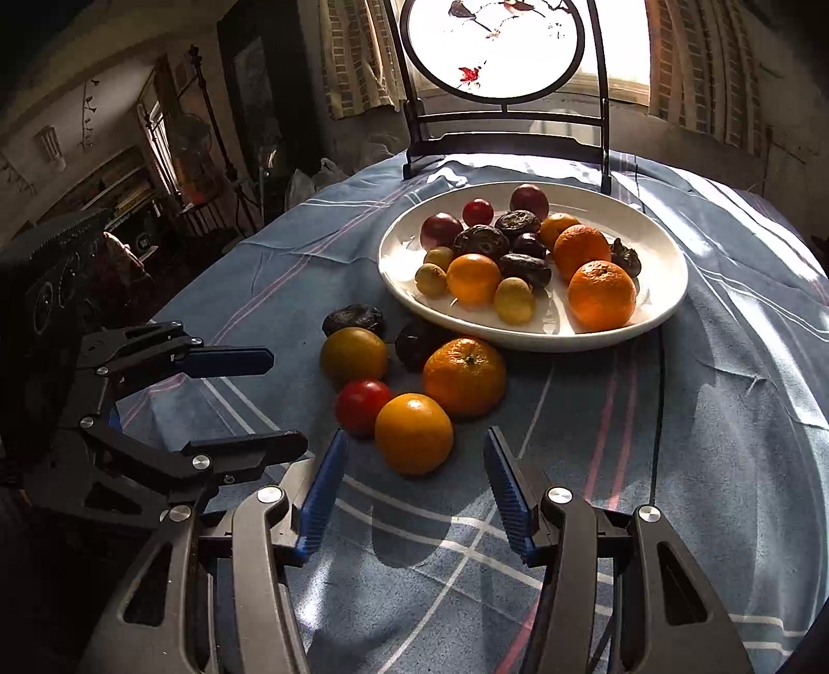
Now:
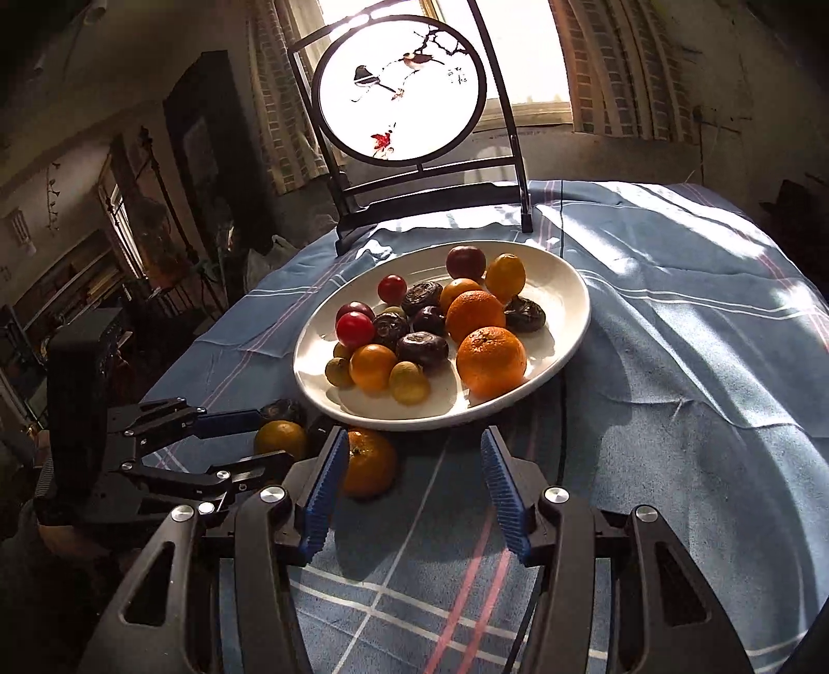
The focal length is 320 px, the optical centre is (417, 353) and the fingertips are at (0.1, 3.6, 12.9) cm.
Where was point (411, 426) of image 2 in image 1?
[523, 344]
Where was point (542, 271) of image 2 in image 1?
[636, 227]
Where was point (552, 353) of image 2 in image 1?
[649, 303]
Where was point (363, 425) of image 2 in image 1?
[475, 333]
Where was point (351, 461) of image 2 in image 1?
[462, 373]
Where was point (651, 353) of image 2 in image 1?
[732, 328]
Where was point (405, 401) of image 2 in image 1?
[510, 319]
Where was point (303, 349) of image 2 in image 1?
[386, 252]
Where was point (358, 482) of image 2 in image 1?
[471, 394]
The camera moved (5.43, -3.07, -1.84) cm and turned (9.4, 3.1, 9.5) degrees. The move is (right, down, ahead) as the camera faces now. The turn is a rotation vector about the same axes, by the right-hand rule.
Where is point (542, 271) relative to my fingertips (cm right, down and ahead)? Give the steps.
Same point in image 1: (636, 227)
Lens distortion: too large to triangulate
Estimated depth ~ 28.4 cm
Right of the camera ~ 12.0 cm
Down from the camera ~ -7.8 cm
From the fingertips = (right, down, depth) - fingertips = (12.0, -7.8, 28.4) - (0.1, 3.6, 12.9) = (11.9, -11.4, 15.5) cm
Between the fingers? no
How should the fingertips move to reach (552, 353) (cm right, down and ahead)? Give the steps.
Same point in image 1: (649, 303)
Lens distortion: too large to triangulate
Estimated depth ~ 21.4 cm
Right of the camera ~ 9.6 cm
Down from the camera ~ 0.0 cm
From the fingertips = (right, down, depth) - fingertips = (9.6, 0.0, 21.4) - (0.1, 3.6, 12.9) = (9.5, -3.6, 8.5) cm
Between the fingers? no
